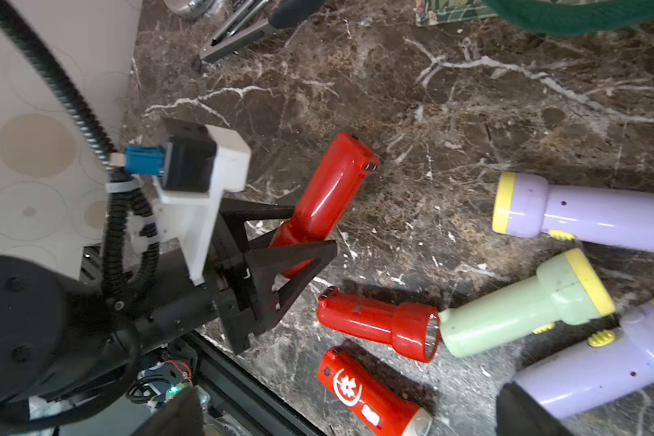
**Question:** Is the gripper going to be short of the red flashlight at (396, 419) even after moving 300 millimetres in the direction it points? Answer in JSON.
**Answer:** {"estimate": false}

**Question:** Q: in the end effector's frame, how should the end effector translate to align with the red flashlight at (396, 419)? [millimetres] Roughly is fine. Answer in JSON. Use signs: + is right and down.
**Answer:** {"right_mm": 41, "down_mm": 184}

